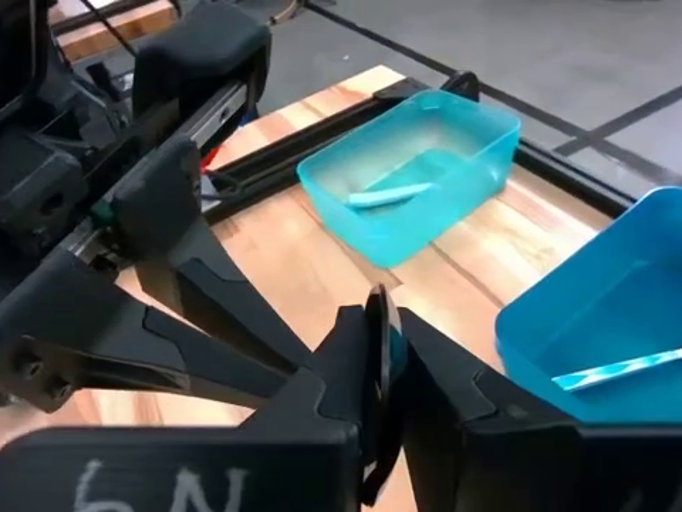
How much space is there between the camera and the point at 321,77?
2.661m

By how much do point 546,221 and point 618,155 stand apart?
5.132ft

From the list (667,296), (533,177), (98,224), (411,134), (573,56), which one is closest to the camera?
(98,224)

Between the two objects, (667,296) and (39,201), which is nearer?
(39,201)

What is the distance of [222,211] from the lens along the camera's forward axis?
0.511 m

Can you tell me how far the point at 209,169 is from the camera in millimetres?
541

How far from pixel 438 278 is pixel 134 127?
30.0cm

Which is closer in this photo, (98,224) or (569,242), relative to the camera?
(98,224)

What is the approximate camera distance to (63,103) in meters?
0.120

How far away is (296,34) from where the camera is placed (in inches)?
127.97

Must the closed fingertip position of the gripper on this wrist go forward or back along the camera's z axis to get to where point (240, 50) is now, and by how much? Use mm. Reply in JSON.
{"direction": "forward", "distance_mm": 35}

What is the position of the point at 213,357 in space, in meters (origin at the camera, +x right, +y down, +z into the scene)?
(-0.032, 0.026, 0.118)

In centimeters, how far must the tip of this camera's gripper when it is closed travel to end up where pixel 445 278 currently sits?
29.3

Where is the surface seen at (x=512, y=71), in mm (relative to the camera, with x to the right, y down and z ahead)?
(855, -919, 2279)

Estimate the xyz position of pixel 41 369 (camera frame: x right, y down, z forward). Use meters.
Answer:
(-0.071, 0.027, 0.109)

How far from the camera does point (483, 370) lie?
0.073 m

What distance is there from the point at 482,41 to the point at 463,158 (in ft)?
8.073

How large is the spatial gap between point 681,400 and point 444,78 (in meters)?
2.349

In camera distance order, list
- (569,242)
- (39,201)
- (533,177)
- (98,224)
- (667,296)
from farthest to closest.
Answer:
(533,177)
(569,242)
(667,296)
(98,224)
(39,201)

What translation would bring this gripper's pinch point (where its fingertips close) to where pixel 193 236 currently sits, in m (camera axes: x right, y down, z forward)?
(-0.052, -0.023, 0.018)

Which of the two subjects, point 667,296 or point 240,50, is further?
point 667,296

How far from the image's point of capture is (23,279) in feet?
0.357

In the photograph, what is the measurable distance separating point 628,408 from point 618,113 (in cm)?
197.5

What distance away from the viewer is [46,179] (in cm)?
10.8

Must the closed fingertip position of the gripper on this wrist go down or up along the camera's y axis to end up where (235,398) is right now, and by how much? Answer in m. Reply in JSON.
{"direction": "down", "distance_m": 0.020}

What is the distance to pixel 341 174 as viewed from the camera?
1.612 ft

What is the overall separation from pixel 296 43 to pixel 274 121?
110.12 inches
